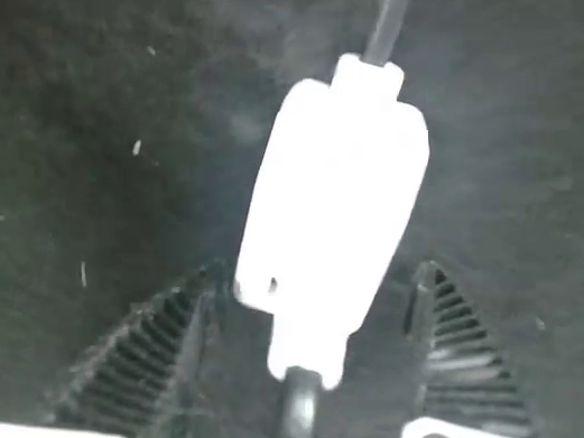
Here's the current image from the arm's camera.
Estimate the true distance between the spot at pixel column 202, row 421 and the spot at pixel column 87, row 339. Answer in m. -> Around 0.047 m.
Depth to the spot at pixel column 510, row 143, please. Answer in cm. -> Around 11.4 cm.
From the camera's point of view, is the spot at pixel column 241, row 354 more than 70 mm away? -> Yes.
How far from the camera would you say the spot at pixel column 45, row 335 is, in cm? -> Around 14.5 cm.
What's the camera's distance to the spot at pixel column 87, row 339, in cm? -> Around 14.6 cm.
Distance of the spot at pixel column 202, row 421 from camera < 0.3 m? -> Yes.
